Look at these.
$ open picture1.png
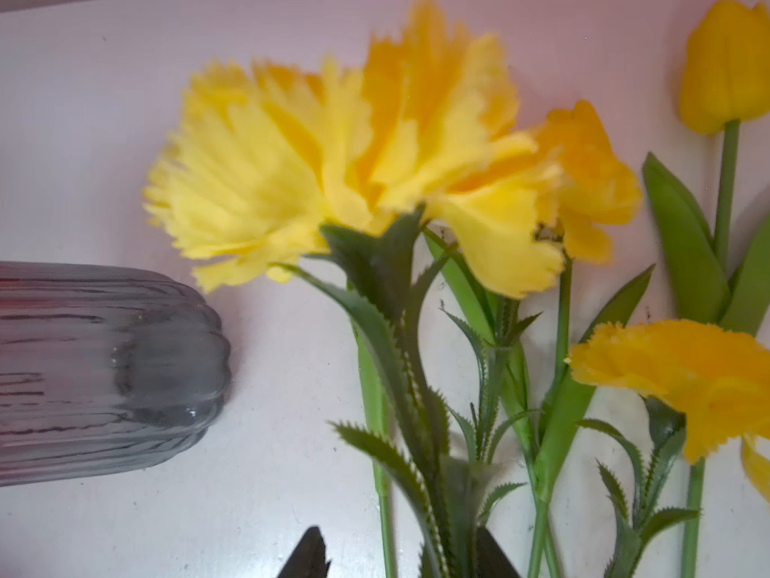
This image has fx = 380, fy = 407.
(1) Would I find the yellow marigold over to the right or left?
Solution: right
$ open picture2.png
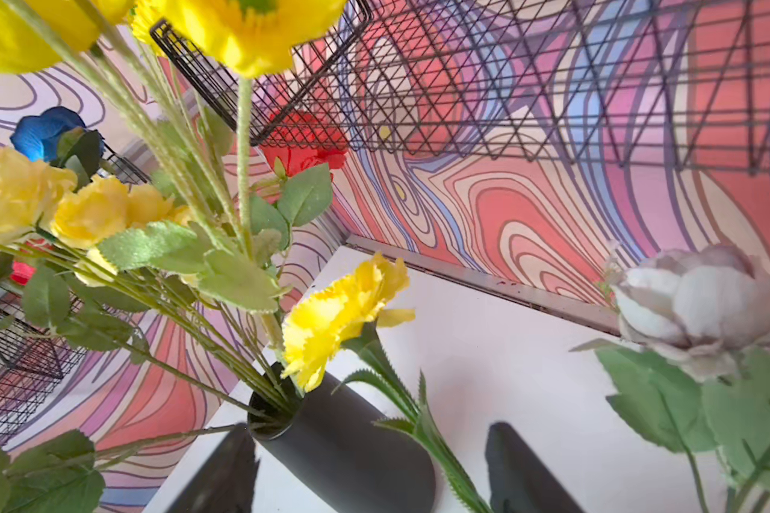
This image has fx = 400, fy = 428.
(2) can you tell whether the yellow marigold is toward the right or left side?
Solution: left
